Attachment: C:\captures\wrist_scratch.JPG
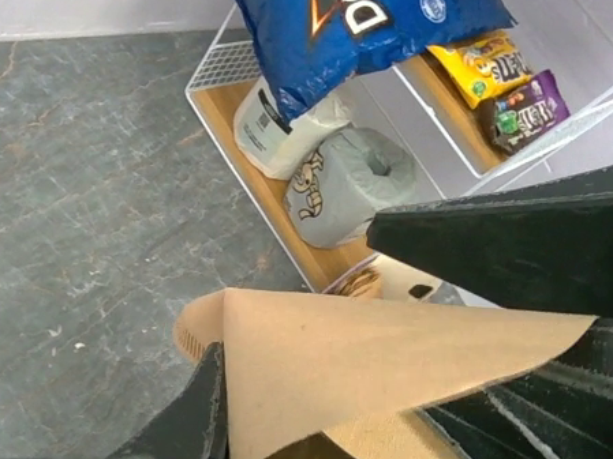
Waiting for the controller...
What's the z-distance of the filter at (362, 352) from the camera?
11.9 cm.
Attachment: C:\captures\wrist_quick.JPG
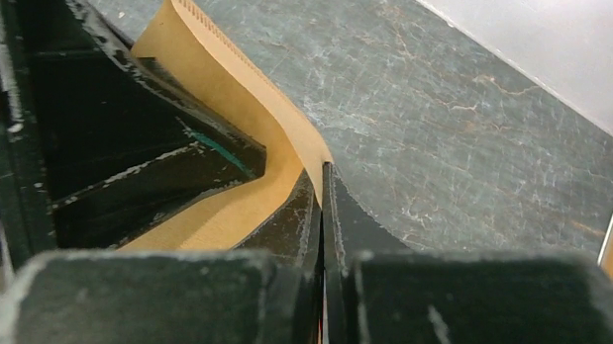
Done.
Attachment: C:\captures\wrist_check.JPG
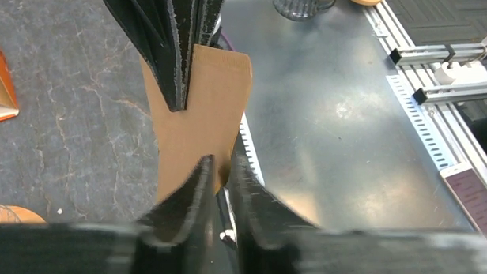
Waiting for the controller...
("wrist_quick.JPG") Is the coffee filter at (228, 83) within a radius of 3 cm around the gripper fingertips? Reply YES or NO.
NO.
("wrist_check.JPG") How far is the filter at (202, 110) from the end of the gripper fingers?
3.2 cm.
